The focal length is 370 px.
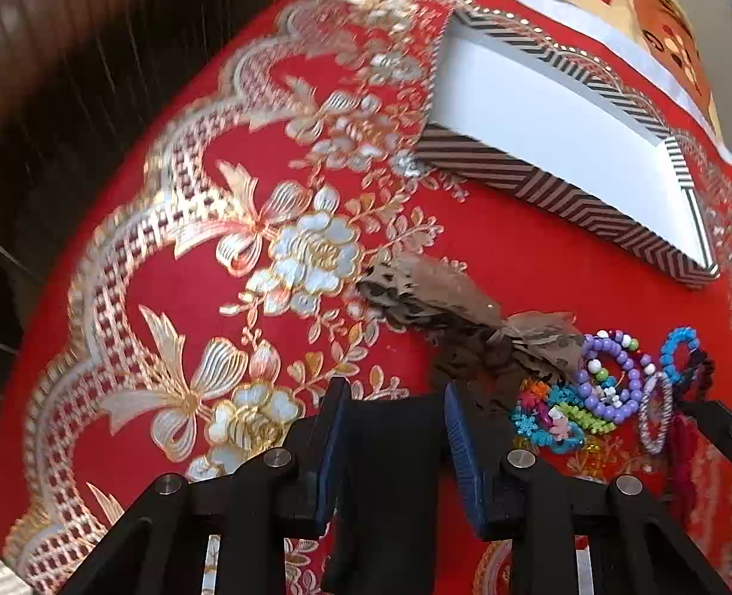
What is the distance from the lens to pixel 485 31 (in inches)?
12.02

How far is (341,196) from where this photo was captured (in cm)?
22.0

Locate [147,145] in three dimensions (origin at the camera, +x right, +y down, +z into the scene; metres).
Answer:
(-0.155, -0.106, 0.209)

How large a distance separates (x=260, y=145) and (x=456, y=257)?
14.8cm

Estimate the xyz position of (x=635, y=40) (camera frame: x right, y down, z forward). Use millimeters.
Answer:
(386, -388, 330)

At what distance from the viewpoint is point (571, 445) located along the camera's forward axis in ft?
0.588

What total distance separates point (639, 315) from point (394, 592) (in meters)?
0.266

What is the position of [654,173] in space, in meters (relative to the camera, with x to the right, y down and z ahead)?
(0.343, -0.153, 0.322)

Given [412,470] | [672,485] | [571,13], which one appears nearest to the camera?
[412,470]

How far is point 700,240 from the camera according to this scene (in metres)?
0.266

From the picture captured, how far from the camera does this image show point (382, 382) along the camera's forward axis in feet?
0.608

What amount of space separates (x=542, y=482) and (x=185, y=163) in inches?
9.75

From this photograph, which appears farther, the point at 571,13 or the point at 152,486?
the point at 571,13

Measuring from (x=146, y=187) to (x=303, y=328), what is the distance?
0.140 meters

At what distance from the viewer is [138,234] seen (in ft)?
0.615

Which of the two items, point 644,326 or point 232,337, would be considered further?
point 644,326

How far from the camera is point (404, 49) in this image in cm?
29.5

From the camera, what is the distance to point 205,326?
178 mm

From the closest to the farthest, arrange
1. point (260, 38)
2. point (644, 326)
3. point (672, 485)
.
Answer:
1. point (672, 485)
2. point (644, 326)
3. point (260, 38)

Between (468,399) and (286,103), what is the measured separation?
24.0 centimetres

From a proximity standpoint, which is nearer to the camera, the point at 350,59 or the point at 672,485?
the point at 672,485

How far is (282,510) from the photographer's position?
67mm
